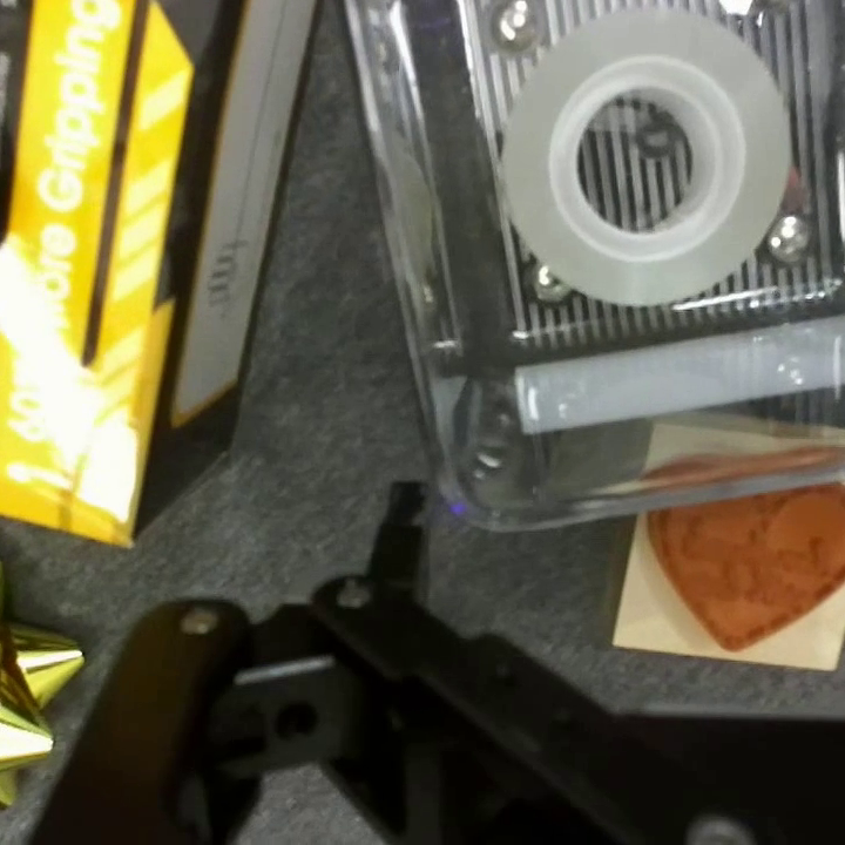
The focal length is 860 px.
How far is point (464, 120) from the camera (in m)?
0.173
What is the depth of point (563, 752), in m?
0.081
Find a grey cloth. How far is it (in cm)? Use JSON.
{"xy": [265, 532], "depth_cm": 20.4}
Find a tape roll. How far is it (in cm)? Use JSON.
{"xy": [657, 54], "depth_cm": 15.4}
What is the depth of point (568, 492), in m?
0.122
